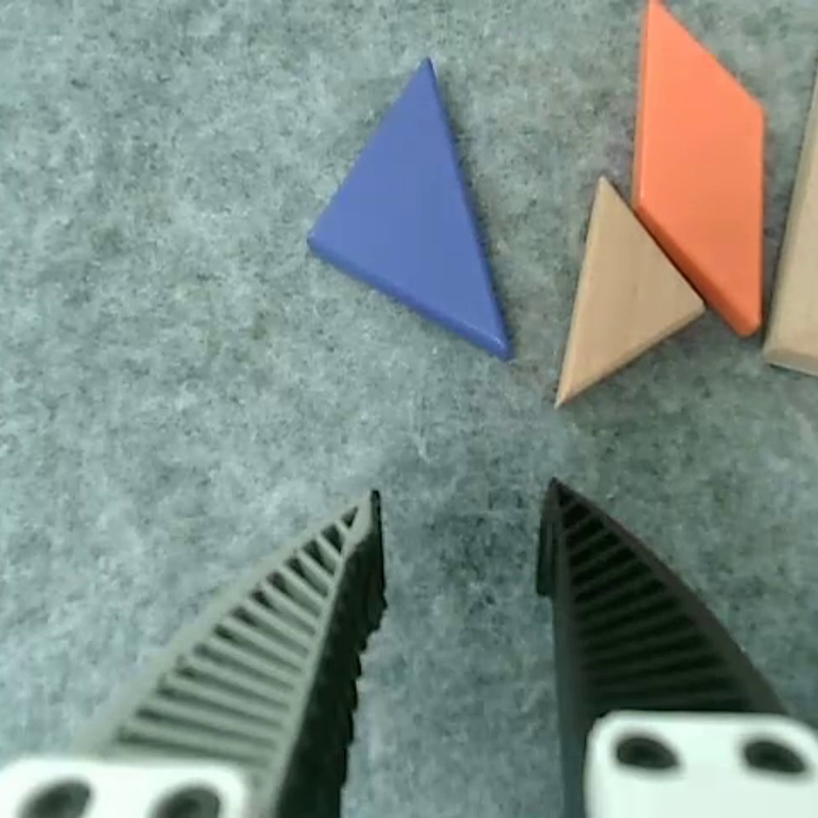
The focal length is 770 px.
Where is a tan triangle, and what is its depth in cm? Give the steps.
Position in the image: (634, 299)
Endpoints: (578, 291), (698, 314)
Span in the image = sqrt((698 - 578)^2 + (314 - 291)^2) = 122 px
True span: about 2.4 cm
Distance = focal length * true span / span in the image = 770 * 2.4 / 122 = 15.1 cm
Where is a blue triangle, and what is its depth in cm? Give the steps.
Position in the image: (396, 229)
Endpoints: (314, 251), (470, 208)
Span in the image = sqrt((470 - 314)^2 + (251 - 208)^2) = 162 px
True span: about 3.3 cm
Distance = focal length * true span / span in the image = 770 * 3.3 / 162 = 15.7 cm
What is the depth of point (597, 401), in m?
0.155
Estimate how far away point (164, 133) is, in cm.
16.8
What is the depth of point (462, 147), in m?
0.167
